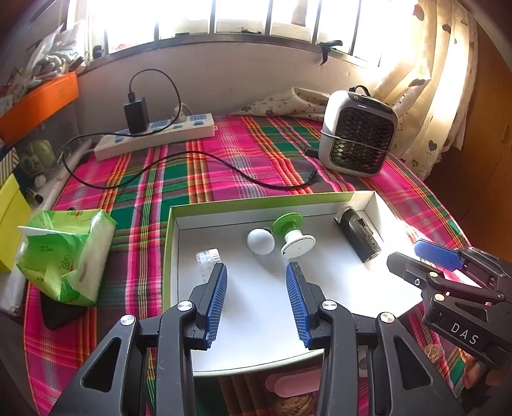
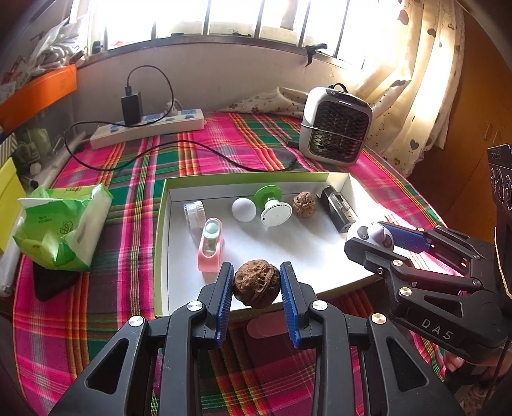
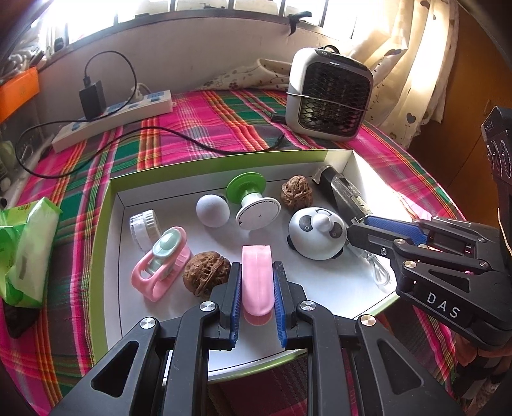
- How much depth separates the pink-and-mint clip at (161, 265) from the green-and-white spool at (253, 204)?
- Roughly 0.023 meters
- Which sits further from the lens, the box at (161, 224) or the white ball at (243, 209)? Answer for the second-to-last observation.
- The white ball
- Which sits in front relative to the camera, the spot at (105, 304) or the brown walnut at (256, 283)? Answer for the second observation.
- The brown walnut at (256, 283)
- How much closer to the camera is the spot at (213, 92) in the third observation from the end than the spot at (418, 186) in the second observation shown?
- 0.353 meters
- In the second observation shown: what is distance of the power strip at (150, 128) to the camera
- Roughly 0.322 meters
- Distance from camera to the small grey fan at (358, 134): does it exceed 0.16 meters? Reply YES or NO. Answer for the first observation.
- YES
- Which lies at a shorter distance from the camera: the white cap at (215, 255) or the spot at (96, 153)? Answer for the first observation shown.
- The white cap at (215, 255)
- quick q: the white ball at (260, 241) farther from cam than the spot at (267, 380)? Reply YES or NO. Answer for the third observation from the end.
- YES
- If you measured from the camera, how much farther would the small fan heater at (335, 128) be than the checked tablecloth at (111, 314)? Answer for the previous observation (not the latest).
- Roughly 0.155 meters
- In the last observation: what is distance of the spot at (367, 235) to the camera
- Roughly 0.125 meters
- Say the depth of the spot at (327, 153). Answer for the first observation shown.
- Roughly 0.274 meters
